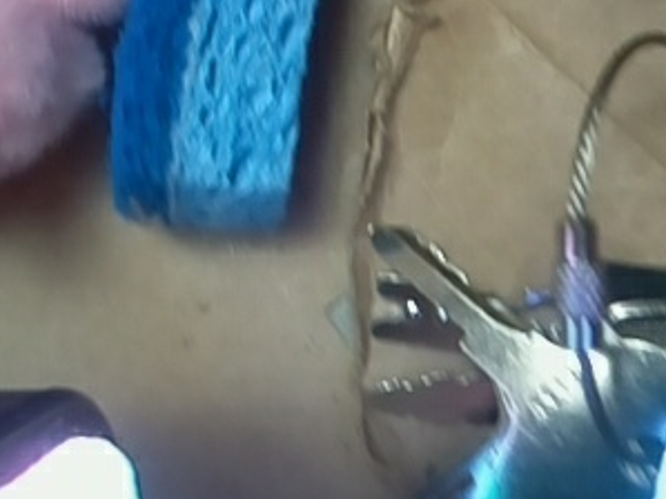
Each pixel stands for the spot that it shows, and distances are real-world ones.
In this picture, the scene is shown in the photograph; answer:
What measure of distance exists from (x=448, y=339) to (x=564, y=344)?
0.055 feet

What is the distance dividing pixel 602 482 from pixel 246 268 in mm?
57

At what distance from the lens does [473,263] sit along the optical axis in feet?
0.359

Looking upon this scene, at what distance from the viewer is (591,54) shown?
10.9 centimetres

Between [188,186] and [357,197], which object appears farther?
[357,197]

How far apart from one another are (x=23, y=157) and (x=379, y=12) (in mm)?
54

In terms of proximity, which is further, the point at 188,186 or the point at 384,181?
the point at 384,181

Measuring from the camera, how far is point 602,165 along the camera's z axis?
109 mm

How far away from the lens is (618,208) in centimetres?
10.9

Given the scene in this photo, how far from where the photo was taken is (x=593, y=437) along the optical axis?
3.74 inches

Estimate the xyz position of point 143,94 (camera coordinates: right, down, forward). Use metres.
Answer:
(-0.021, -0.017, 0.082)

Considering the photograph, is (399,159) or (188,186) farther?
(399,159)

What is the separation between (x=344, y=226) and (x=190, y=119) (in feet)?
0.115

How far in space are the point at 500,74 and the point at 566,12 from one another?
0.015 m

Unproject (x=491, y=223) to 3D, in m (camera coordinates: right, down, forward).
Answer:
(0.024, -0.004, 0.110)

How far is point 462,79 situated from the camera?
0.109m

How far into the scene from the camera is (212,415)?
0.111 m

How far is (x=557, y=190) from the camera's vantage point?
0.359 feet

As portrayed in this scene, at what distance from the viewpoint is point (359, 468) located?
0.111 metres

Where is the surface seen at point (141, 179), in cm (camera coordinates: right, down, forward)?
(-2.2, -0.8, 8.4)

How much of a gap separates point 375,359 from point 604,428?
0.108 feet
